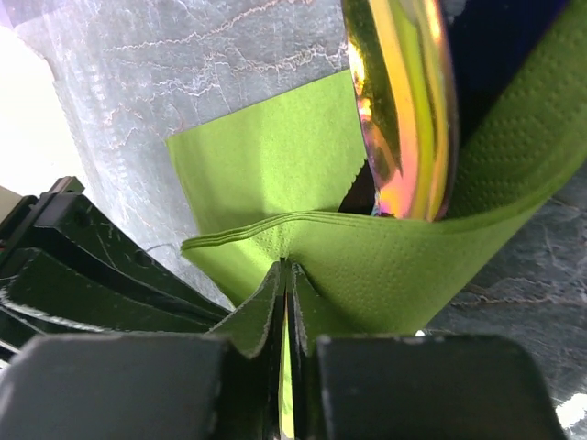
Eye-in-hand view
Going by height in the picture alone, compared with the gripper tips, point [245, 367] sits lower.
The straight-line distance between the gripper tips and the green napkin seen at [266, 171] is 4.2cm.
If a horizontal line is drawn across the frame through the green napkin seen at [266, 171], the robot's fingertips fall below it.
